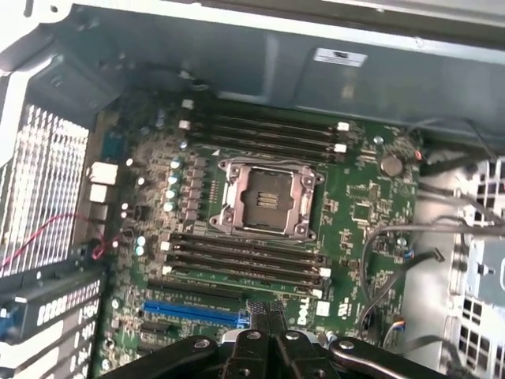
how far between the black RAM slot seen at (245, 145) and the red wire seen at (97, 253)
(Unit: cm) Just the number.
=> 17.6
